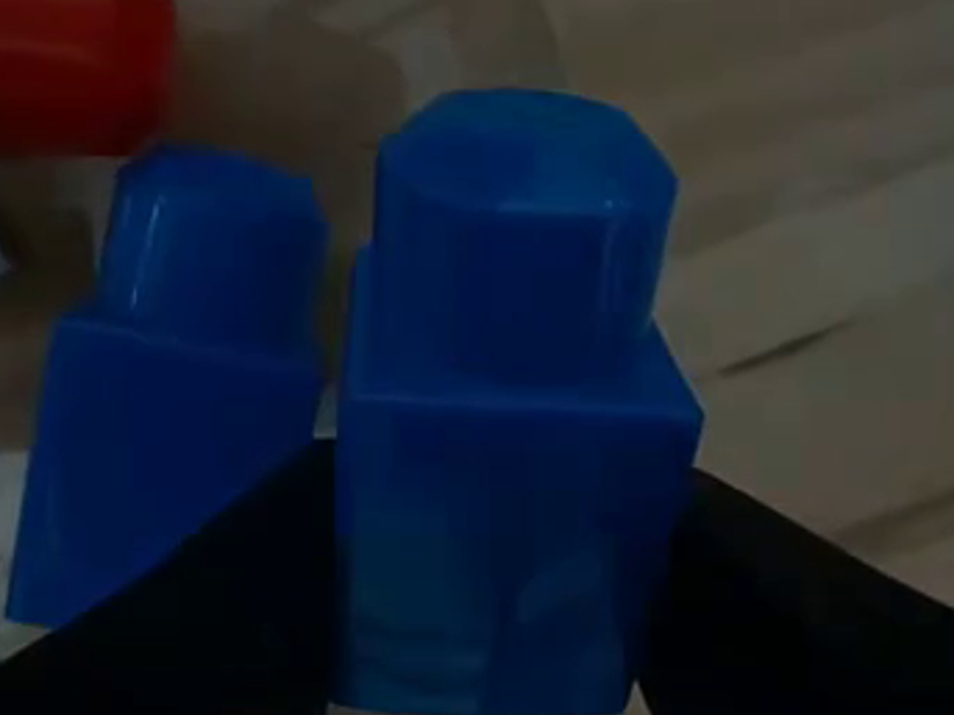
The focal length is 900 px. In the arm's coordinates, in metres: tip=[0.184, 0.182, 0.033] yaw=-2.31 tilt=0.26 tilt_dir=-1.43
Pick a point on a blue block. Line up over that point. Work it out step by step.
Blue block: pixel (499, 410)
Where the gripper would land: (490, 488)
Offset right in the picture ≈ -0.006 m
Offset up in the picture ≈ 0.017 m
Picture right, in the arm's axes = (cos(yaw), sin(yaw)) = (cos(-2.31), sin(-2.31)) = (-0.674, -0.739)
Picture up, in the arm's axes = (-sin(yaw), cos(yaw)) = (0.739, -0.674)
Move = offset right × picture right + offset up × picture up = -0.006 × (-0.674, -0.739) + 0.017 × (0.739, -0.674) = (0.017, -0.007) m
New position = tip + move = (0.184, 0.182) + (0.017, -0.007) = (0.201, 0.175) m
Length of the move = √(0.017² + (-0.007)²) = 0.018 m
Lined up to begin with (within 0.02 m)? 0.018 < 0.02, so yes
